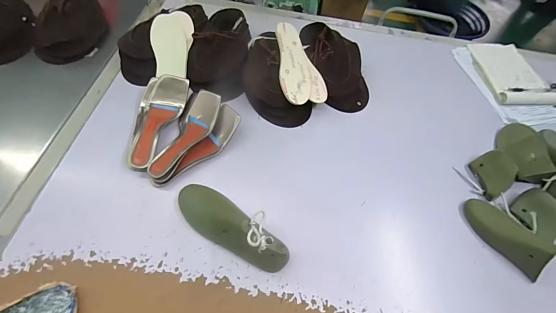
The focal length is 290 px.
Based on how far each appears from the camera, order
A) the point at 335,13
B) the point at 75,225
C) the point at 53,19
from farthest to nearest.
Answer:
the point at 335,13 > the point at 53,19 > the point at 75,225

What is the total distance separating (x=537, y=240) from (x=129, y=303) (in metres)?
0.761

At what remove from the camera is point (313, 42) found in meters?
0.772

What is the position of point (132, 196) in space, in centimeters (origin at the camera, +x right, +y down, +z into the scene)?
(-30.1, 8.3, 59.3)

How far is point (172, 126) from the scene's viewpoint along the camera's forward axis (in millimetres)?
680

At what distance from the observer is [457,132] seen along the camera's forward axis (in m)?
0.757

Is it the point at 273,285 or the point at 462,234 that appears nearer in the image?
the point at 273,285

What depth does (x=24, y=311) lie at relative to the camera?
1.539 feet

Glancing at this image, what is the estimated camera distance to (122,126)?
26.77 inches

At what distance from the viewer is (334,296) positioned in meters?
0.519

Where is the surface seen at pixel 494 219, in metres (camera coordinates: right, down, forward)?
(0.452, 0.131, 0.599)

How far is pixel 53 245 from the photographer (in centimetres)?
53.7

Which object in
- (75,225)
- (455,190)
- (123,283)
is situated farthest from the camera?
(455,190)

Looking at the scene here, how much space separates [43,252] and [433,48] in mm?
1130

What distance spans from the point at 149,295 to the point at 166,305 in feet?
0.112

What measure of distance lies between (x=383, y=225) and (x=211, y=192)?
361mm

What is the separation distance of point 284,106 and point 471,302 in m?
0.544

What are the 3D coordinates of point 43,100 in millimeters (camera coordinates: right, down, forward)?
(-651, -154, 798)

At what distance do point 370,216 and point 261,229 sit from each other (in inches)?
9.95

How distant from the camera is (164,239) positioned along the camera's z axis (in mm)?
555

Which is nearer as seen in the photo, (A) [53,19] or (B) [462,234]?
(B) [462,234]

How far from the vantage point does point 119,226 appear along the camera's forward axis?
1.845 ft

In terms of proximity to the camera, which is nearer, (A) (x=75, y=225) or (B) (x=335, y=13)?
(A) (x=75, y=225)
